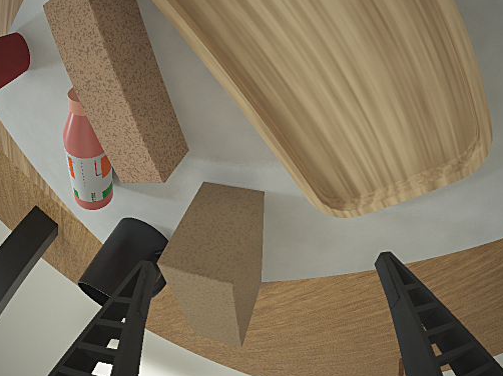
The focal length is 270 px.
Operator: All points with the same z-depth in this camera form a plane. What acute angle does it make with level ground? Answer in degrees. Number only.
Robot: 44
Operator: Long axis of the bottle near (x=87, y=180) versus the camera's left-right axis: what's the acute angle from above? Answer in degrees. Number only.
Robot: 70
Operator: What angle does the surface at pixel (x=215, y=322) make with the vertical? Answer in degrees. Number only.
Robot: 90
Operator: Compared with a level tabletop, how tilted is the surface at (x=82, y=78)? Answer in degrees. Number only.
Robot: 0
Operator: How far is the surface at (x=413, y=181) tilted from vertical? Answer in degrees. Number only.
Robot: 1
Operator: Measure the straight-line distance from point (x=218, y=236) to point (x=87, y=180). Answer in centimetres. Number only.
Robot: 14.0
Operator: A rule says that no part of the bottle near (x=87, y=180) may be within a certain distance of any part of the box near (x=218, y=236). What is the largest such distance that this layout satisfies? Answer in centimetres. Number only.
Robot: 9.2
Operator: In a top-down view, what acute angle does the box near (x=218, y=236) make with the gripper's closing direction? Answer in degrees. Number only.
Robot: 89
